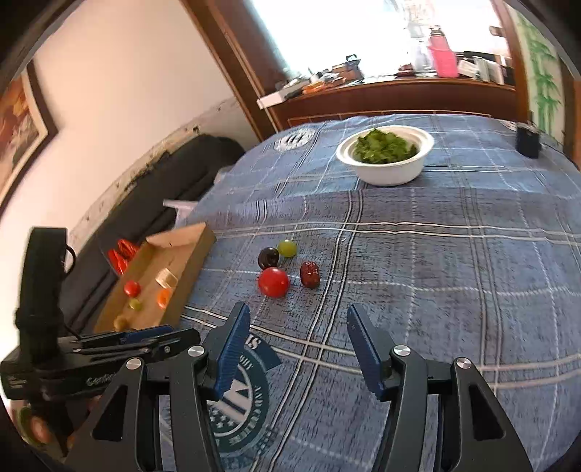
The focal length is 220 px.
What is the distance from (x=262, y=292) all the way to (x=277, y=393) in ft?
0.354

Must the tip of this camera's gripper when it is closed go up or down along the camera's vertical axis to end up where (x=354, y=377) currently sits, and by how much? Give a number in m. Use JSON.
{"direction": "down", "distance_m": 0.065}

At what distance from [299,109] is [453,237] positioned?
1010 mm

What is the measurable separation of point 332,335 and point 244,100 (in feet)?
4.989

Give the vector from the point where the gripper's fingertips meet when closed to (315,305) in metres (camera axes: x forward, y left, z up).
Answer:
(0.089, -0.018, -0.020)

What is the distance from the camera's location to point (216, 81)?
49.09 inches

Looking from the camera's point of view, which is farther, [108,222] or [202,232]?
[108,222]

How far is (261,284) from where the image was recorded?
23.4 centimetres

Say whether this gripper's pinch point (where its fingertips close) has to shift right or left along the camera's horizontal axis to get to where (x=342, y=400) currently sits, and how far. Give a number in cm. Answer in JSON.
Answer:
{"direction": "right", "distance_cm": 3.5}

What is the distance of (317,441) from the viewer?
125 mm

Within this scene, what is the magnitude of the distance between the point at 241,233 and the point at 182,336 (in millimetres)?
231

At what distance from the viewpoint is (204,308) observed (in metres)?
0.275

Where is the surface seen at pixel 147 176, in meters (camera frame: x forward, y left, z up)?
(1.088, 0.905, 0.446)

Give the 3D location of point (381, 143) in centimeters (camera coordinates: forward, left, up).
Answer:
(28.9, -12.5, 15.8)

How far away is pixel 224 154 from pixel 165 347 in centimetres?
133.5

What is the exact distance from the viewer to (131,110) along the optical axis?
0.947m

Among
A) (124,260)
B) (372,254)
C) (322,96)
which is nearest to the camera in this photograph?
(372,254)

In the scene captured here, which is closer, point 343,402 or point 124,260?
point 343,402

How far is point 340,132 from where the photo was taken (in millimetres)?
516

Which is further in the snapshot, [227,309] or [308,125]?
[308,125]

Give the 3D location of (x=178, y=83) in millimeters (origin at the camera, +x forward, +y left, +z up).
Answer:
(1082, 830, 1167)

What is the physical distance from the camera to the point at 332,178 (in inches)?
14.69

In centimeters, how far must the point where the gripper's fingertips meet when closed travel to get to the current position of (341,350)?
7.8

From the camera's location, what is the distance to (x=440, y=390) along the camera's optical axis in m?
0.056

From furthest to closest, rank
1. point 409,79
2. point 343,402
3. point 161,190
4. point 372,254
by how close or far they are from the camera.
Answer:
1. point 161,190
2. point 409,79
3. point 372,254
4. point 343,402

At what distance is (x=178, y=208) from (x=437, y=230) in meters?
1.080

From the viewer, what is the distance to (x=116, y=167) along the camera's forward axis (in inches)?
39.73
